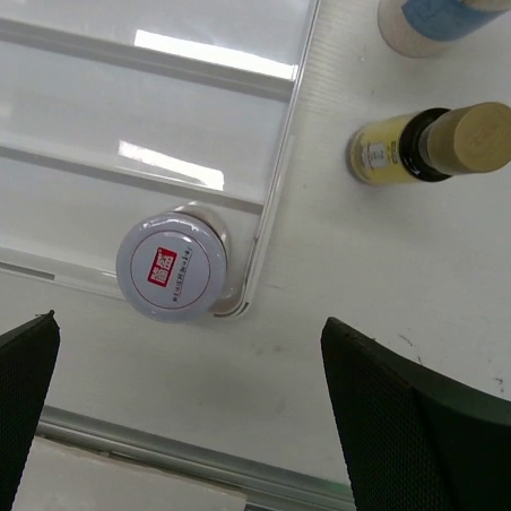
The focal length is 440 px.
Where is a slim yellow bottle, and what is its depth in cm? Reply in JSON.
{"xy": [431, 146], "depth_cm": 19.8}
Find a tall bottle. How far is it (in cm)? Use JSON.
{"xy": [416, 27], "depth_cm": 26.4}
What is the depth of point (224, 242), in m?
0.30
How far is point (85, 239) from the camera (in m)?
0.34
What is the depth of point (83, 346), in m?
0.37
